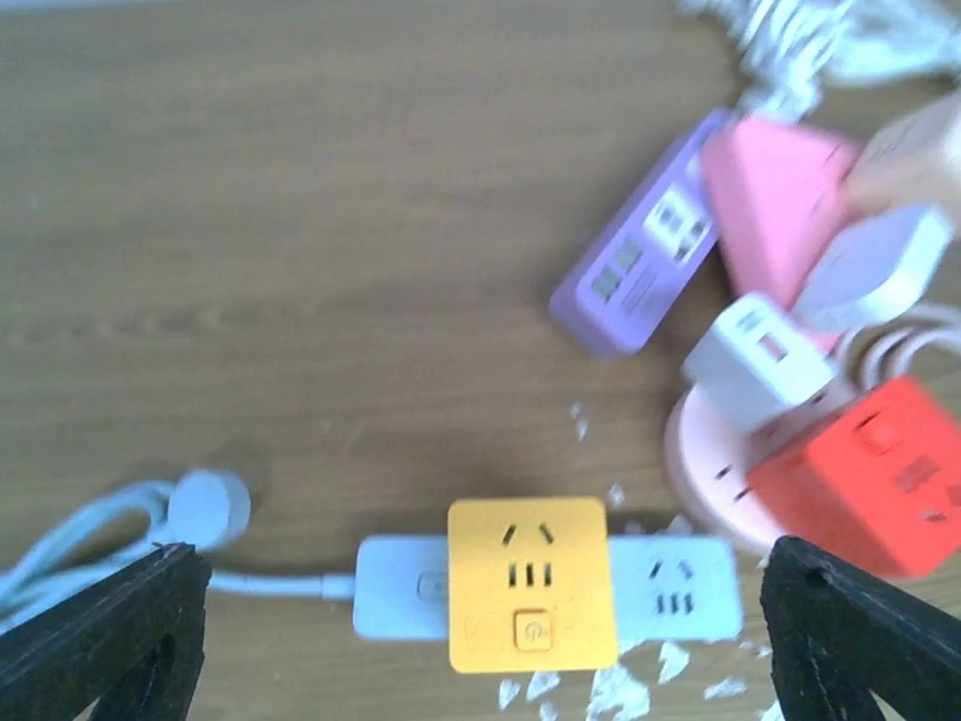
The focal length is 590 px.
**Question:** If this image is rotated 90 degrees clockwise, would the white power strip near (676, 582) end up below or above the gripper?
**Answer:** Below

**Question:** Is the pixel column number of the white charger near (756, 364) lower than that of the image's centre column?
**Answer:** No

